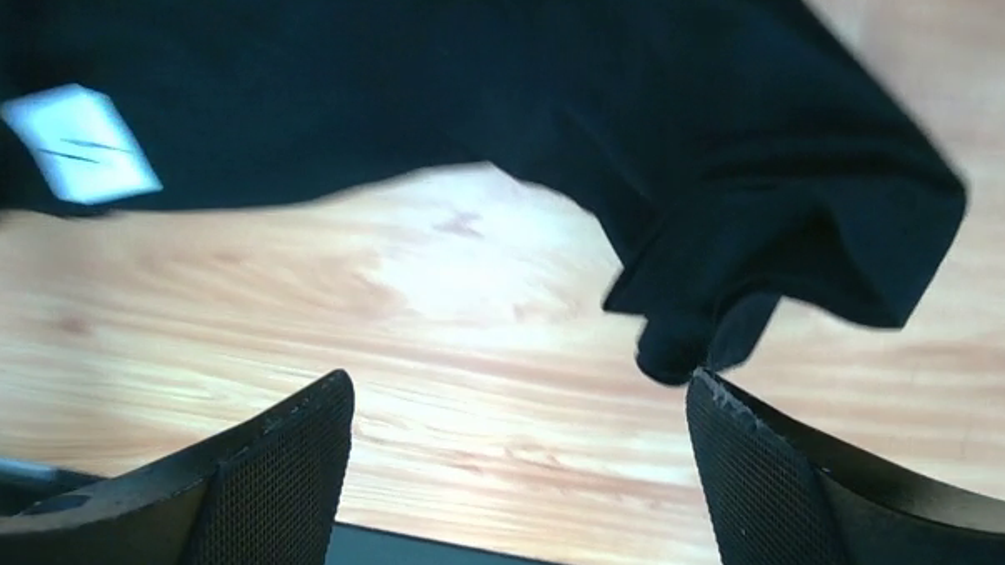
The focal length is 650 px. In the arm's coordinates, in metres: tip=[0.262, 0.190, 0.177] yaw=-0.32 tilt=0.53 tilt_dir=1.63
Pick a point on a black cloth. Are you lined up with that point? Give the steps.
Black cloth: at (290, 52)
Going straight down, the gripper lands at: (596, 225)
Gap right in the image ≈ -0.135 m
Gap up in the image ≈ 0.072 m
Image right, in the arm's axes = (cos(yaw), sin(yaw)) = (cos(-0.32), sin(-0.32)) = (0.949, -0.315)
Image up, in the arm's axes = (-sin(yaw), cos(yaw)) = (0.315, 0.949)
Move = gap right * image right + gap up * image up = -0.135 * (0.949, -0.315) + 0.072 * (0.315, 0.949) = (-0.105, 0.111) m
Target = tip + move = (0.262, 0.190) + (-0.105, 0.111) = (0.157, 0.301) m
Length of the move = sqrt((-0.105)^2 + 0.111^2) = 0.153 m
Lined up (within 0.02 m)? 0.153 >= 0.02, so no
